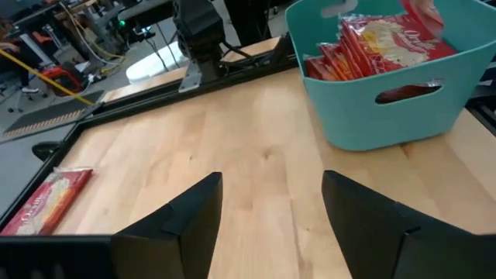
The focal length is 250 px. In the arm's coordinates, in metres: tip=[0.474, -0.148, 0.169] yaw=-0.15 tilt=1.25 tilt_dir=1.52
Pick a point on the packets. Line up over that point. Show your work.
Packets: at (372, 46)
Spot straight below the gripper: below the picture
Offset right in the picture ≈ 0.122 m
Offset up in the picture ≈ 0.227 m
Picture right, in the arm's axes = (cos(yaw), sin(yaw)) = (cos(-0.15), sin(-0.15)) = (0.989, -0.149)
Picture up, in the arm's axes = (-sin(yaw), cos(yaw)) = (0.149, 0.989)
Move = offset right · picture right + offset up · picture up = 0.122 · (0.989, -0.149) + 0.227 · (0.149, 0.989) = (0.154, 0.206) m
New position = tip + move = (0.474, -0.148) + (0.154, 0.206) = (0.628, 0.058) m
Distance to move = √(0.154² + 0.206²) = 0.257 m
Lined up before the move (within 0.02 m)? 0.257 ≥ 0.02, so no
